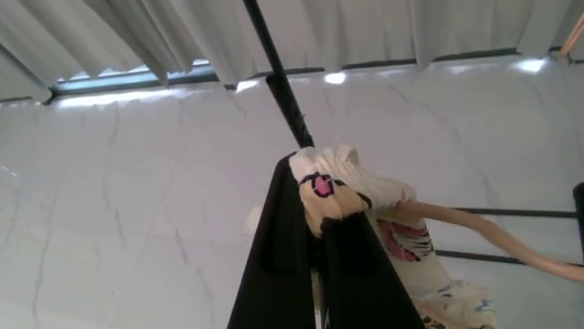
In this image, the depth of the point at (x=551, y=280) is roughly 1.0m.
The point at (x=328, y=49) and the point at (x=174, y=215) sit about 1.0m from each other.
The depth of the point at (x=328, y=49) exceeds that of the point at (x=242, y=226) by 0.2m.
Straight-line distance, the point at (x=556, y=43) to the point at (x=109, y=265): 2.0m.
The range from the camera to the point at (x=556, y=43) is 1.4m.
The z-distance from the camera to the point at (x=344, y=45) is 1.6m.
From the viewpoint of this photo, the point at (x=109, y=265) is 1.5m away.
